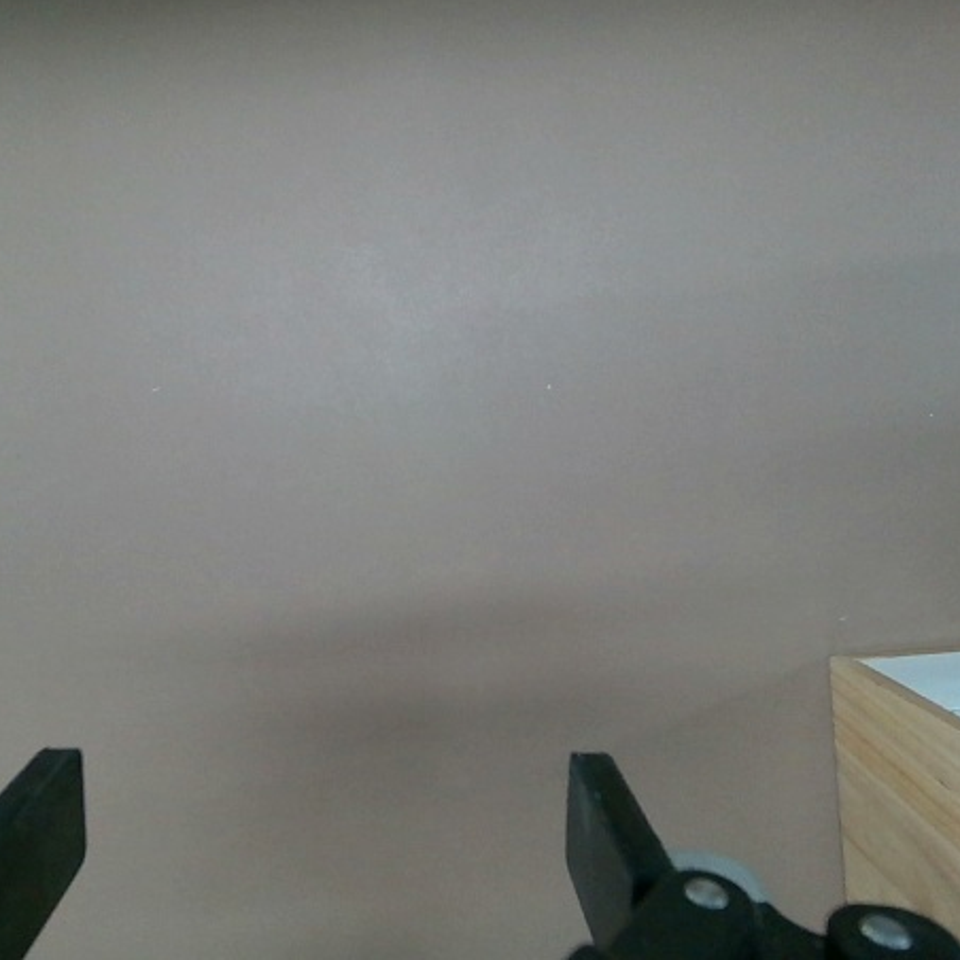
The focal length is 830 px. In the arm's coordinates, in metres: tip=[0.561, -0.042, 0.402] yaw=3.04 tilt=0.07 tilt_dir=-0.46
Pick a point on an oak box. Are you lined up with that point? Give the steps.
Oak box: at (948, 793)
Where the gripper would land: (407, 511)
Gap right in the image ≈ 0.292 m
Gap up in the image ≈ -0.139 m
Image right, in the arm's axes = (cos(yaw), sin(yaw)) = (cos(3.04), sin(3.04)) = (-0.995, 0.101)
Image up, in the arm's axes = (-sin(yaw), cos(yaw)) = (-0.101, -0.995)
Move = gap right × image right + gap up × image up = 0.292 × (-0.995, 0.101) + (-0.139) × (-0.101, -0.995) = (-0.277, 0.168) m
Goal = tip + move = (0.561, -0.042) + (-0.277, 0.168) = (0.284, 0.126) m
Length of the move = √((-0.277)² + 0.168²) = 0.324 m
Lined up (within 0.02 m)? 0.324 ≥ 0.02, so no
